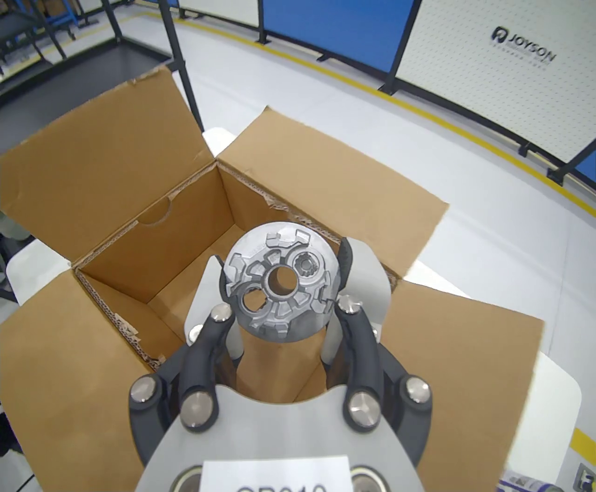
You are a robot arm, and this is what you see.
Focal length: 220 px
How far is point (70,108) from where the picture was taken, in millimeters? 474 millimeters
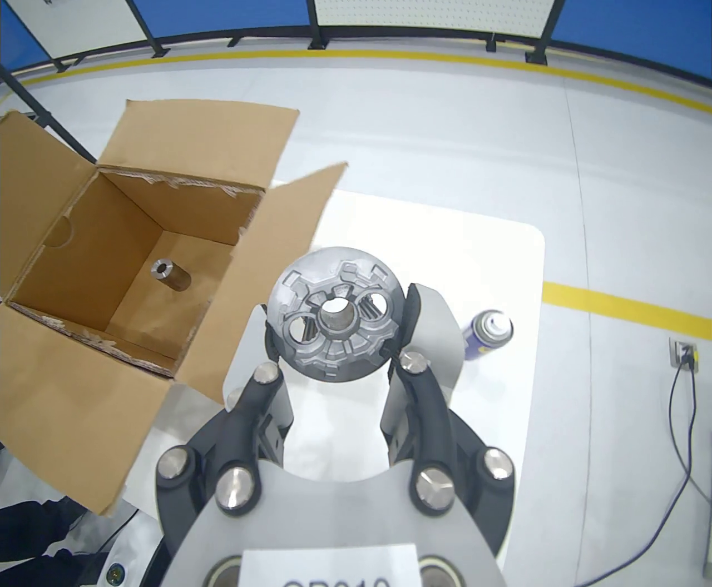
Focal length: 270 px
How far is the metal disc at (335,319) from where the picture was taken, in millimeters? 106 millimeters
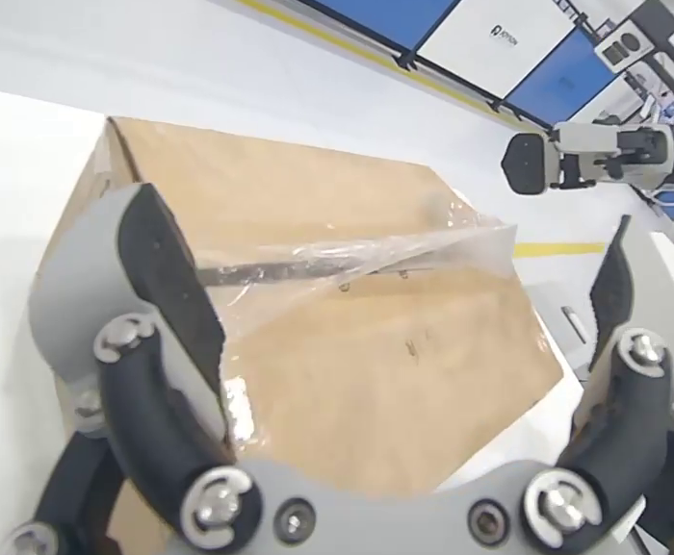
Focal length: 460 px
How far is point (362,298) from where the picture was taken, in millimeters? 279 millimeters
